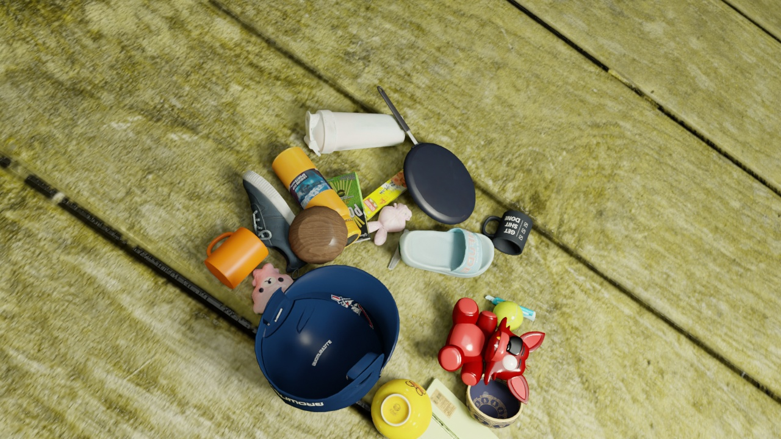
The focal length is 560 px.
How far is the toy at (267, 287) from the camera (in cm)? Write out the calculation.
Edge pixels: (253, 311), (289, 276)
True size across the view ~ 9.9 cm
Size in the image = sqrt((289 - 253)**2 + (311 - 276)**2) = 50 px
Depth = focal length * true size / size in the image = 560 * 9.9 / 50 = 110.9 cm
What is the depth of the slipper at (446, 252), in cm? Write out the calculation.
Edge pixels: (399, 240), (493, 259)
True size across the view ~ 20.5 cm
Size in the image = sqrt((493 - 399)**2 + (259 - 240)**2) = 96 px
Depth = focal length * true size / size in the image = 560 * 20.5 / 96 = 119.6 cm
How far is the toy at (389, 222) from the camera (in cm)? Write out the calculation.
Edge pixels: (369, 232), (407, 206)
True size across the view ~ 10.0 cm
Size in the image = sqrt((407 - 369)**2 + (232 - 206)**2) = 46 px
Depth = focal length * true size / size in the image = 560 * 10.0 / 46 = 121.7 cm
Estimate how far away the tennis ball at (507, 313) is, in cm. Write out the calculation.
Edge pixels: (493, 313), (523, 313)
True size across the view ~ 6.4 cm
Size in the image = 523 - 493 = 30 px
Depth = focal length * true size / size in the image = 560 * 6.4 / 30 = 119.5 cm
